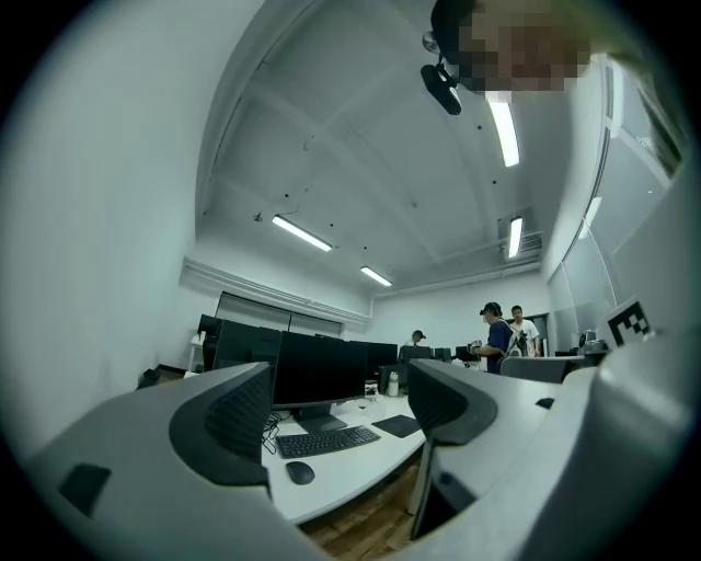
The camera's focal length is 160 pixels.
[request] What's the camera's distance to the spot at pixel (x=402, y=161)?
[reply] 199 cm
[request] How distant is the spot at pixel (x=402, y=161) from the spot at pixel (x=469, y=237)?
[reply] 239 cm
[request] Less than 100 cm from the camera: is that where the spot at pixel (x=196, y=255) is? Return a boolean.
[reply] false
[request] Is the spot at pixel (x=249, y=265) less than 460 cm out from the lens? Return a boolean.
[reply] true
[request] Check which of the spot at pixel (x=469, y=237) and the spot at pixel (x=445, y=207) is farther from the camera.
[reply] the spot at pixel (x=469, y=237)
[request] Order the spot at pixel (x=470, y=275) and the spot at pixel (x=305, y=129) by distance to the camera: which is closest?
[reply] the spot at pixel (x=305, y=129)
[request] What's the 3D distance the spot at pixel (x=249, y=265) to the spot at pixel (x=470, y=275)?
[reply] 528 cm
